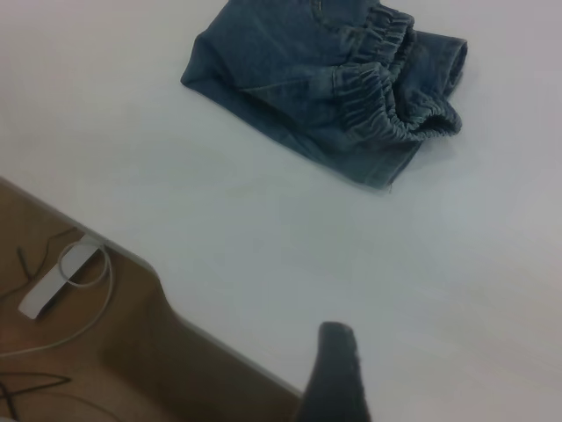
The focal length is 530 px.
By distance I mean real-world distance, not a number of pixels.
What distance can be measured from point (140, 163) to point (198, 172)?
0.06 m

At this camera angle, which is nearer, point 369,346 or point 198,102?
point 369,346

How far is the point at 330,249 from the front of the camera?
0.47 m

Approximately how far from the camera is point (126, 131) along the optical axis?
1.858 feet

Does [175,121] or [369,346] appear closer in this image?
[369,346]

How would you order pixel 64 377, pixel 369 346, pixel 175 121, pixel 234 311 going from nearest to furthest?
pixel 369 346 < pixel 234 311 < pixel 175 121 < pixel 64 377

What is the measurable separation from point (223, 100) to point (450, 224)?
263 millimetres

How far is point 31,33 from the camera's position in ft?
2.18

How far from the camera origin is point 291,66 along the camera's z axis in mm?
481

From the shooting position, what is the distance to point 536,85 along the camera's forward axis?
566 mm

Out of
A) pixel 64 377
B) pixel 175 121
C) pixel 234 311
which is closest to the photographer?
pixel 234 311

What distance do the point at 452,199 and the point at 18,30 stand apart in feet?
1.83

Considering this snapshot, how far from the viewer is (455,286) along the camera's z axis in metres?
0.45

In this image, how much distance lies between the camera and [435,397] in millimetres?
400

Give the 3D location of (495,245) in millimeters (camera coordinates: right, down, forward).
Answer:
(189, 26, 464)

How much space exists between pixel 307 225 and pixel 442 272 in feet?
0.40

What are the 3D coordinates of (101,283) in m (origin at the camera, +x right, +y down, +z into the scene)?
(-0.401, 0.156, 1.232)

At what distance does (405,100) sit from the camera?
1.464 ft

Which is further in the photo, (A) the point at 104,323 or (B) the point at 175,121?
(A) the point at 104,323

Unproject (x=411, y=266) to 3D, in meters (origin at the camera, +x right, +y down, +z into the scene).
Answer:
(0.115, 0.044, 0.456)

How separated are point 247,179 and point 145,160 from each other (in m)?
0.11

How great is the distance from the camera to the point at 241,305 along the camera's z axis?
17.50 inches

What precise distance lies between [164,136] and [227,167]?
3.31 inches
